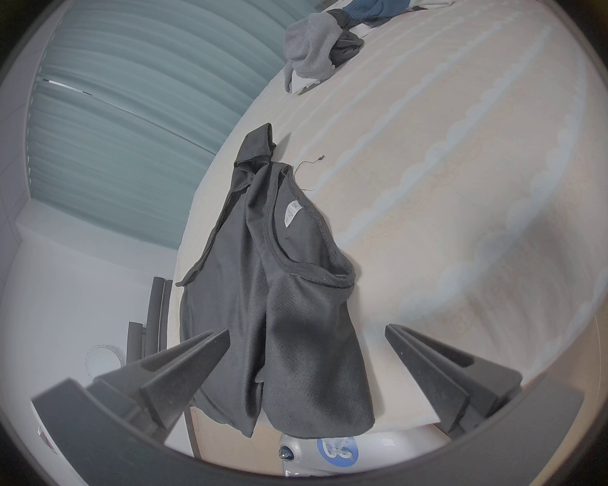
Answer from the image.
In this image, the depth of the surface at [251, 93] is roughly 1.066m.
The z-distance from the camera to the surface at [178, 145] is 1.188m.
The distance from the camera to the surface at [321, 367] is 0.092m.
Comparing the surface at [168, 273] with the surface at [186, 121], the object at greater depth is the surface at [168, 273].
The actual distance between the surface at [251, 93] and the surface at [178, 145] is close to 0.783m.
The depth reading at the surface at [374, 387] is 0.085m.
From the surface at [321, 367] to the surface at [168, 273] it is 2.681m.
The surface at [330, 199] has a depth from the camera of 0.164m.
